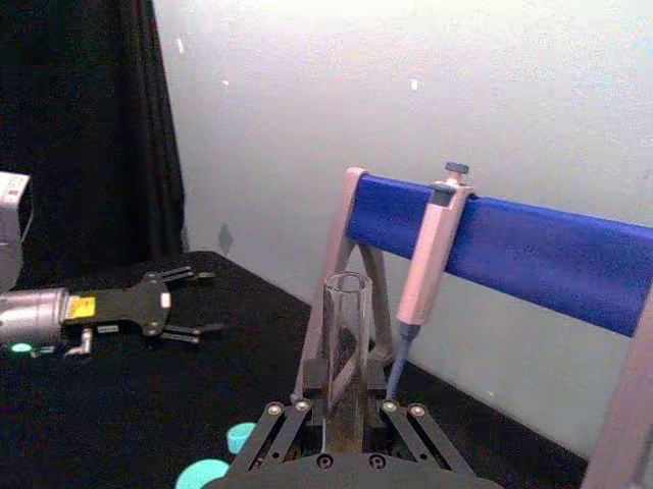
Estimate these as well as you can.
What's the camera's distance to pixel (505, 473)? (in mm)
386 mm.
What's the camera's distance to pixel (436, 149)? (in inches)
18.2 in.
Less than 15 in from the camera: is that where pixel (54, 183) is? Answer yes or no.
No.
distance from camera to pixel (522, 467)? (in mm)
393 mm.
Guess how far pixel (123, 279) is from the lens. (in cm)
79.9 cm.
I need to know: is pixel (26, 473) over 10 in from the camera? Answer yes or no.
Yes.
